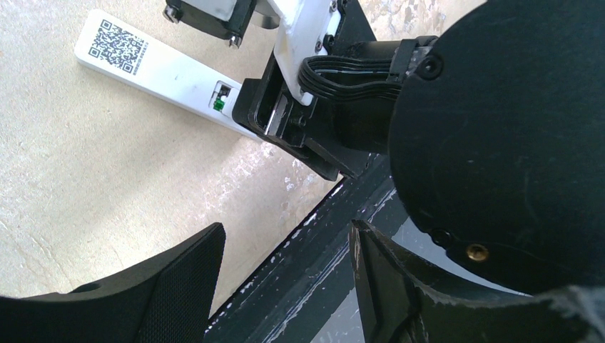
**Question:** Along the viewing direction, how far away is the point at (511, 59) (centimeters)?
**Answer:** 5.1

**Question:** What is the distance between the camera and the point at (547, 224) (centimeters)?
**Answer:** 5.4

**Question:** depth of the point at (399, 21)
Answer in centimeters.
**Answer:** 37.6

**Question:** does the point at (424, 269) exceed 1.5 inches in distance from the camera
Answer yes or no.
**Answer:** yes

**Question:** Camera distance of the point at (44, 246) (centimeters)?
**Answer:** 20.7

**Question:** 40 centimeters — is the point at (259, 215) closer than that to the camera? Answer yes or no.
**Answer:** yes

